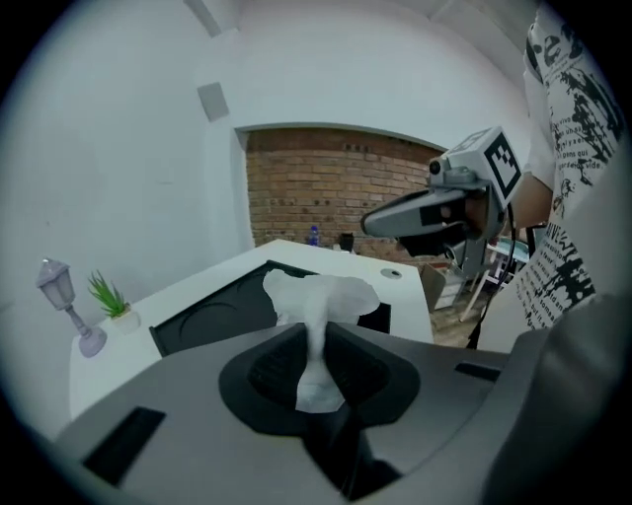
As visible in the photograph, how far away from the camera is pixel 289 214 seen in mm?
1208

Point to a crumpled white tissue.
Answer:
(319,300)

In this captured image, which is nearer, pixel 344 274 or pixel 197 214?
pixel 344 274

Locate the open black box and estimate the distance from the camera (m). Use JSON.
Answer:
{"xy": [223, 315], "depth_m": 0.192}

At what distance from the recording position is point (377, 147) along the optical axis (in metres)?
1.04

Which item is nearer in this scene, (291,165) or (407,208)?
(407,208)

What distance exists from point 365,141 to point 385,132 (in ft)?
0.57

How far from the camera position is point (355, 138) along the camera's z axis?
101.0 centimetres

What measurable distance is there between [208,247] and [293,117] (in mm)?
1060

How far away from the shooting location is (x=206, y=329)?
0.534 ft

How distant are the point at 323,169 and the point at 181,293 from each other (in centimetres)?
117.3

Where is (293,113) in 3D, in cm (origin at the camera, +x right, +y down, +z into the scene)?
(-15.0, -93.1, 78.5)

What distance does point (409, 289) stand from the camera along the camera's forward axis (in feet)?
1.27

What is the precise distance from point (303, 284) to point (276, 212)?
46.17 inches

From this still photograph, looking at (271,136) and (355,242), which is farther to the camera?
(355,242)

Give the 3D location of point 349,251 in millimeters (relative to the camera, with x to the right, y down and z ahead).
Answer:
(280, -8, 1249)

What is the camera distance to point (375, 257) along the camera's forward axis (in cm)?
143.8

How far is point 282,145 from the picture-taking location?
99.9cm

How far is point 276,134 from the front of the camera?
3.156ft
